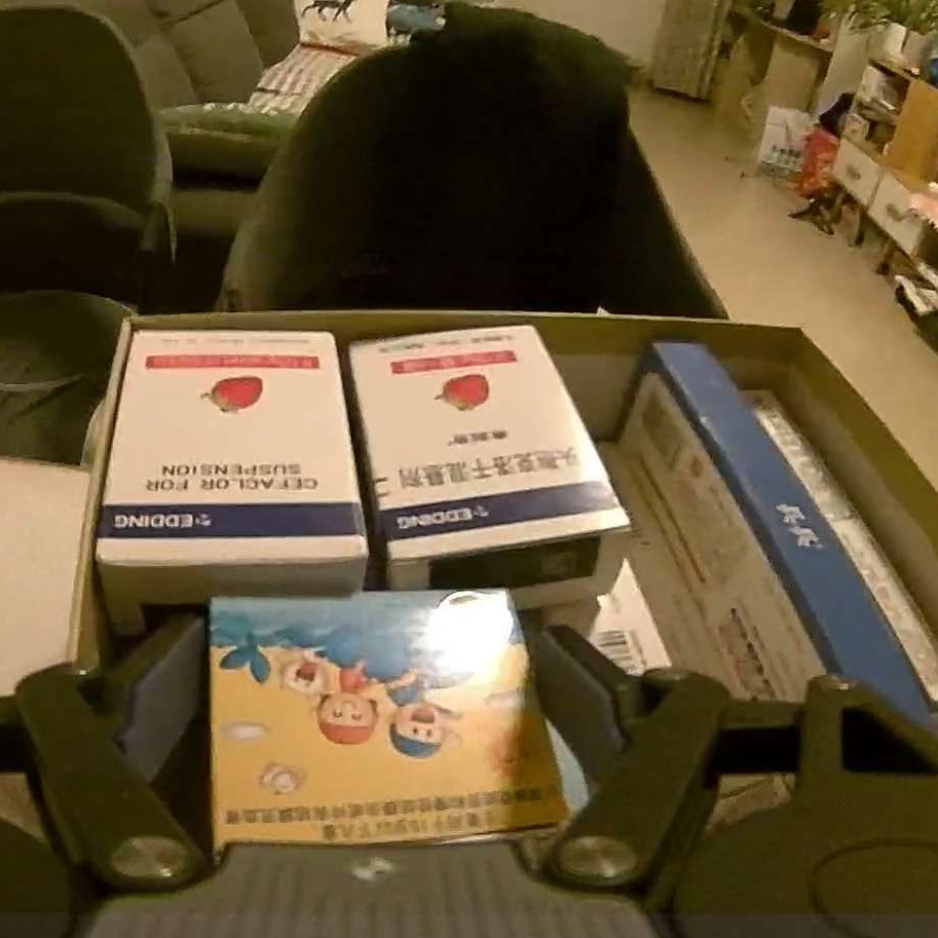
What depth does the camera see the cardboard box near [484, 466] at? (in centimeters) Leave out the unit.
18.8

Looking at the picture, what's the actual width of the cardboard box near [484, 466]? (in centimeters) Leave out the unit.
5.9

